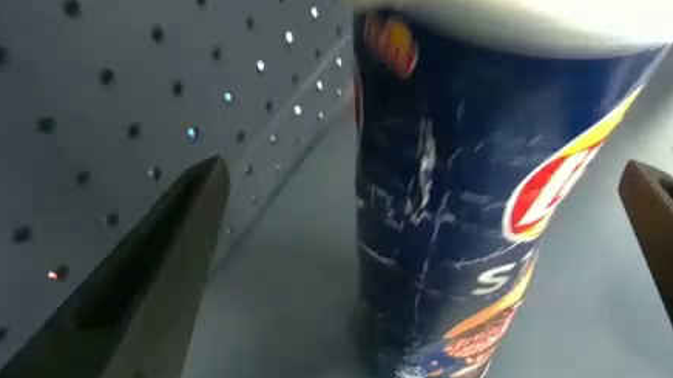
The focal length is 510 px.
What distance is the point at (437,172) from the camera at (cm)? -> About 9.8 cm.
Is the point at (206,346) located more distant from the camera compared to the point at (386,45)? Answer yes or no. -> Yes.
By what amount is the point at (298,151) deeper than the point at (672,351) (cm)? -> About 9.0 cm.
